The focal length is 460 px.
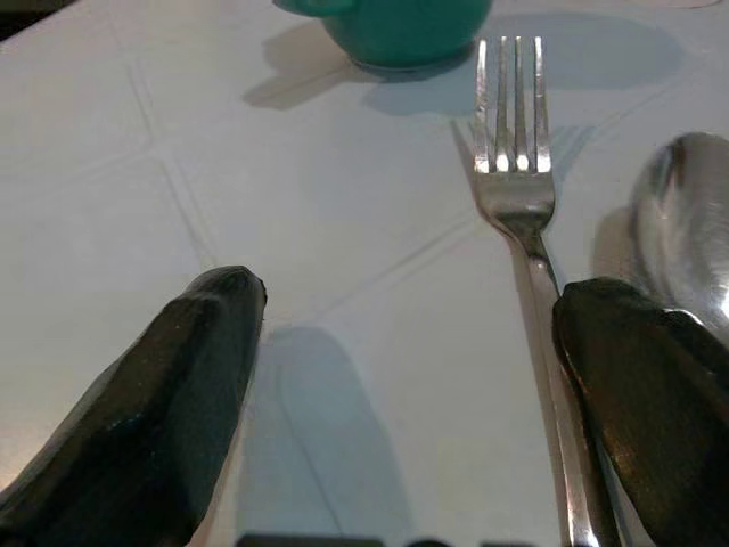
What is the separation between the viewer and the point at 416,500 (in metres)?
0.084

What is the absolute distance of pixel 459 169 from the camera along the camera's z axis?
0.149 m

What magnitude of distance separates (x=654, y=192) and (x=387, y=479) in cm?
9.7

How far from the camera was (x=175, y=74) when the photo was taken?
0.214 metres

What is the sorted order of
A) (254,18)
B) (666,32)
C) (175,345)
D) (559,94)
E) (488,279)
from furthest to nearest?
(254,18) > (666,32) > (559,94) > (488,279) > (175,345)

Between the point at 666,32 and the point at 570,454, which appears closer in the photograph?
the point at 570,454

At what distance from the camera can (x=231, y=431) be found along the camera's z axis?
3.53 inches

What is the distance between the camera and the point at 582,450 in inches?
3.41

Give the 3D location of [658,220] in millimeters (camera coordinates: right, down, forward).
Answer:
(72, -11, 112)

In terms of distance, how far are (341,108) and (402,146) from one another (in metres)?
0.037

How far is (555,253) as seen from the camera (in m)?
0.122

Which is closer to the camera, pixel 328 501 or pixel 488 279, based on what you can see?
pixel 328 501

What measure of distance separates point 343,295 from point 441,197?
0.151ft

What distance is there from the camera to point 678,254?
104 mm

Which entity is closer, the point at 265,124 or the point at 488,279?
the point at 488,279

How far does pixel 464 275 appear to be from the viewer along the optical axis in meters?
0.119

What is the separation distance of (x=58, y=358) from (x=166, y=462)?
6.9 cm

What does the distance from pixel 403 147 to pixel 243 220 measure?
0.199 feet

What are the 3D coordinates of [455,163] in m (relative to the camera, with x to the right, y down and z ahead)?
(0.030, -0.034, 0.152)

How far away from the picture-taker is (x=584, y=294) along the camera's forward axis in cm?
9.3

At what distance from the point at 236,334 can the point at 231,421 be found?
0.055 ft

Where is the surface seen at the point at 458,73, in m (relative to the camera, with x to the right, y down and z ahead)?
(0.040, -0.080, 0.192)

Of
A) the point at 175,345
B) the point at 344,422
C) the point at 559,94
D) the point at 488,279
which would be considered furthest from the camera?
the point at 559,94
